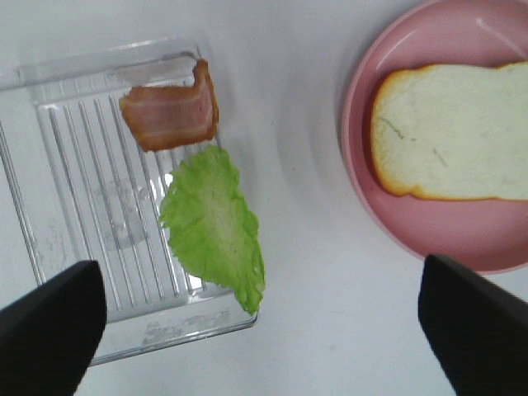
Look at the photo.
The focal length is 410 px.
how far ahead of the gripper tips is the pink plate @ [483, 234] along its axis I'd say 0.184 m.
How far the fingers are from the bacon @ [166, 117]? Something like 0.207 m.
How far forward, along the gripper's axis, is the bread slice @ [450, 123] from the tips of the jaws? Estimated 0.189 m.
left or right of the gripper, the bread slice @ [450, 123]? Right!
